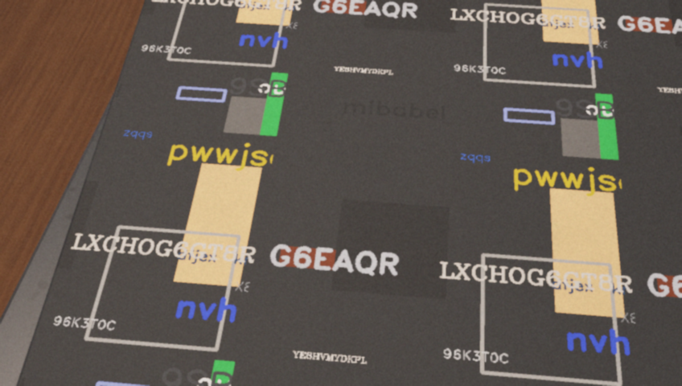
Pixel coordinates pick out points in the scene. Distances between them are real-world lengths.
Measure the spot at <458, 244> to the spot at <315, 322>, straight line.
Roughly 3.6 cm.
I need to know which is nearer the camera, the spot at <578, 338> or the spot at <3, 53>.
Going with the spot at <578, 338>.
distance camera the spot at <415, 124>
About 22.6 cm.
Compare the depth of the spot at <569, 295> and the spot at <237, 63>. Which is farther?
The spot at <237, 63> is the farther one.
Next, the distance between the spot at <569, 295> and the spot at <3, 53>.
Estimated: 140.5 cm.
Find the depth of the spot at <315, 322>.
It's roughly 19.4 cm from the lens.
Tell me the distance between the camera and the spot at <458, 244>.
Maybe 20.5 cm.
